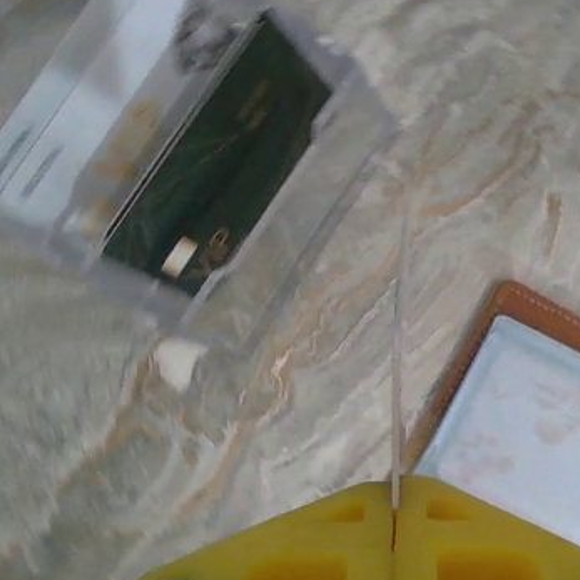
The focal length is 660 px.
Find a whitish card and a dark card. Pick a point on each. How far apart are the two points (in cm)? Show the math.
Whitish card: pixel (91, 106), depth ≈ 19.3 cm
Dark card: pixel (228, 149), depth ≈ 21.0 cm
Offset across the image ≈ 3.8 cm
Depth offset = 21.0 - 19.3 = 1.7 cm
Straight-line distance = sqrt(offset across the image^2 + depth offset^2) = sqrt(3.8^2 + 1.7^2) = 4.2 cm
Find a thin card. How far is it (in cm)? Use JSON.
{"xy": [396, 355], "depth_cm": 24.2}
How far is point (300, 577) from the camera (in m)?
0.071
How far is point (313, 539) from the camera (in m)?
0.072
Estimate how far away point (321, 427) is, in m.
0.245
